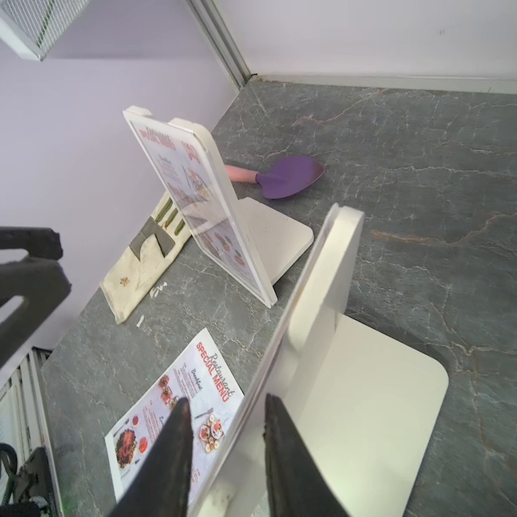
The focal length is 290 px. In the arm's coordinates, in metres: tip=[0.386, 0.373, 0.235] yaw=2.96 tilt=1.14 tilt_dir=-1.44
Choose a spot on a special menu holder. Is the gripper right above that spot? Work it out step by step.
Special menu holder: pixel (251, 239)
Going straight down, the gripper lands at: (241, 419)
Offset right in the picture ≈ -0.047 m, after correcting for the viewing angle (in raw pixels, the point is right of the landing spot)
Offset up in the picture ≈ 0.151 m
Picture right, in the arm's axes = (cos(yaw), sin(yaw)) = (cos(2.96), sin(2.96)) = (-0.984, 0.181)
Picture up, in the arm's axes = (-sin(yaw), cos(yaw)) = (-0.181, -0.984)
Move = offset right × picture right + offset up × picture up = -0.047 × (-0.984, 0.181) + 0.151 × (-0.181, -0.984) = (0.019, -0.157) m
Goal = tip + move = (0.386, 0.373) + (0.019, -0.157) = (0.405, 0.216) m
Distance to move = √(0.019² + (-0.157)²) = 0.158 m
Lined up (within 0.02 m)? 0.158 ≥ 0.02, so no
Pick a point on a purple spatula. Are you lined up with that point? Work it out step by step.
Purple spatula: pixel (294, 173)
Going straight down, the gripper lands at: (241, 419)
Offset right in the picture ≈ -0.022 m, after correcting for the viewing angle (in raw pixels, the point is right of the landing spot)
Offset up in the picture ≈ 0.306 m
Picture right, in the arm's axes = (cos(yaw), sin(yaw)) = (cos(2.96), sin(2.96)) = (-0.984, 0.181)
Picture up, in the arm's axes = (-sin(yaw), cos(yaw)) = (-0.181, -0.984)
Move = offset right × picture right + offset up × picture up = -0.022 × (-0.984, 0.181) + 0.306 × (-0.181, -0.984) = (-0.034, -0.305) m
Goal = tip + move = (0.386, 0.373) + (-0.034, -0.305) = (0.352, 0.068) m
Distance to move = √((-0.034)² + (-0.305)²) = 0.307 m
Lined up (within 0.02 m)? 0.307 ≥ 0.02, so no
